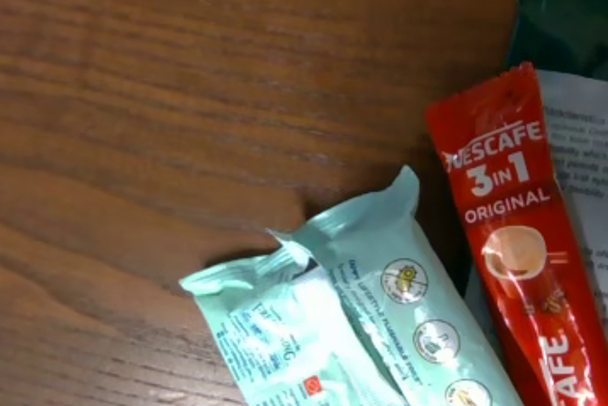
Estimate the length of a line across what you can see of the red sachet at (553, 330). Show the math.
Physical size ≈ 2.7 cm
Opposite edges: (504, 344), (599, 318)
Size in pixels = √((599 - 504)² + (344 - 318)²) = 98 px
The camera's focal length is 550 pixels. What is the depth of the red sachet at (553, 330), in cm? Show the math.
Depth = focal length × physical size / size in pixels = 550 × 2.7 / 98 = 15.2 cm
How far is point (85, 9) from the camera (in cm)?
18.8
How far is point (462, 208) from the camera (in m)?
0.163
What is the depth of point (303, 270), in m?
0.162
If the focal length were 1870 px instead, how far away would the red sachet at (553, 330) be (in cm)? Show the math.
Depth = focal length × physical size / size in pixels = 1870 × 2.7 / 98 = 51.5 cm
